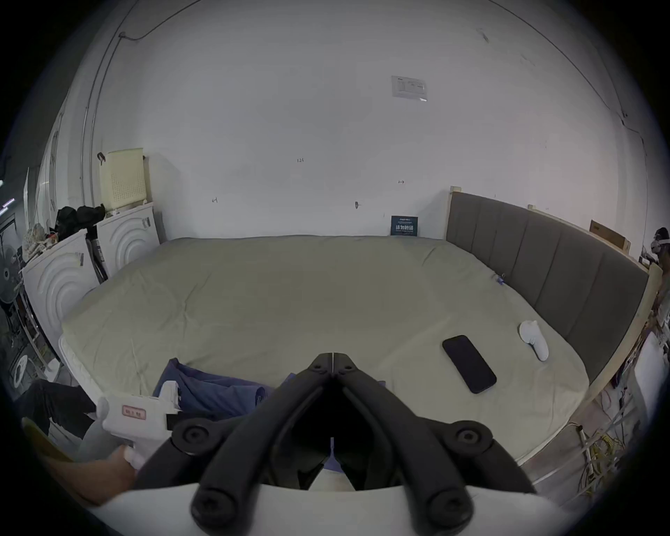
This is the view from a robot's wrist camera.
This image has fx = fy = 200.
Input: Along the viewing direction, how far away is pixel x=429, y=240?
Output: about 108 centimetres
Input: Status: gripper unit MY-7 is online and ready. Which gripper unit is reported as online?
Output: Unit MY-7.
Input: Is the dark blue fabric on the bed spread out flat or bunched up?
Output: Bunched up.
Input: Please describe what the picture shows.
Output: The picture shows a bed with a pale green sheet and a grey padded headboard against a white wall, with a black phone, a white object and dark blue fabric on the bed and black gripper jaws in the foreground.
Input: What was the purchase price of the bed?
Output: The price of the bed cannot be determined from the photo.
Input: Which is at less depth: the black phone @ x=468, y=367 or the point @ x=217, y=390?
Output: the point @ x=217, y=390
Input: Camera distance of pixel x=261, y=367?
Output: about 35 centimetres
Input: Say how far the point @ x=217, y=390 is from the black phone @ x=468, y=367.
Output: about 48 centimetres
